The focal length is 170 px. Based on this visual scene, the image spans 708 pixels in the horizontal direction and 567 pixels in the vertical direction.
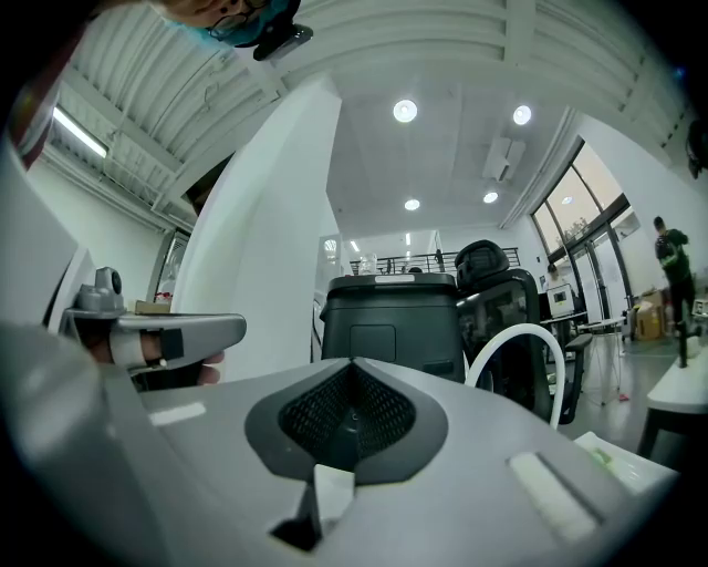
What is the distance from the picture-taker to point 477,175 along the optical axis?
3780 mm

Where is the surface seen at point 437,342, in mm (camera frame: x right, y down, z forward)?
(283, 221, 528)

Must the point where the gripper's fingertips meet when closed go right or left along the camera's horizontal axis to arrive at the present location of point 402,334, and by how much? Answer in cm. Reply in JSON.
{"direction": "right", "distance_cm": 16.5}

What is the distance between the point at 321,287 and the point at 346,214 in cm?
469.1

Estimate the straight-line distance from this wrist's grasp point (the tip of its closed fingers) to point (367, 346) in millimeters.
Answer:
477

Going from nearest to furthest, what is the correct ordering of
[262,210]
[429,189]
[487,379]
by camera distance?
[262,210], [487,379], [429,189]

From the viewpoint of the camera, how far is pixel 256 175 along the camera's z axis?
320mm

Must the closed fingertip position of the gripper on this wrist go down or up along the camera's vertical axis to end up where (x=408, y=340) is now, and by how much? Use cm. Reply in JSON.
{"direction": "down", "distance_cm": 15.6}

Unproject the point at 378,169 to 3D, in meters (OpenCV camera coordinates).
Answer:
(0.659, -3.138, 4.305)

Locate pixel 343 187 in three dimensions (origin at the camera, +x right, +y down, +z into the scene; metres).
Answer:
(-0.395, -2.903, 4.933)

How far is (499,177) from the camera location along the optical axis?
3.33 m

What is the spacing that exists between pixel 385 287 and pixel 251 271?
0.43 m

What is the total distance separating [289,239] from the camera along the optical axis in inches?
14.61

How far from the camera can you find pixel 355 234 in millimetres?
6725

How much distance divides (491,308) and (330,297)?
68.2 cm

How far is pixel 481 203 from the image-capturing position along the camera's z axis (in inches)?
177.50

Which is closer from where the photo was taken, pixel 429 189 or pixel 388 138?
pixel 388 138

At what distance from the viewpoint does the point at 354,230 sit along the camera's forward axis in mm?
6598

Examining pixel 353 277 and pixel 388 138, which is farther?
pixel 388 138

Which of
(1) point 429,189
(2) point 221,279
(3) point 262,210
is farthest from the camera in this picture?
(1) point 429,189

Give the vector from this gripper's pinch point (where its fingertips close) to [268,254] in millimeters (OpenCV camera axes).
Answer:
(-164, -102, 196)

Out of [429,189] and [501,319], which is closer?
[501,319]

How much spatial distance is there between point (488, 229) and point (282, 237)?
6973 mm

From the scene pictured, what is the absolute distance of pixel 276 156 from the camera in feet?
1.06

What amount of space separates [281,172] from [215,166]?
82.54 inches

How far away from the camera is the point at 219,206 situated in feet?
1.08

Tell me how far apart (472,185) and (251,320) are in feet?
19.95
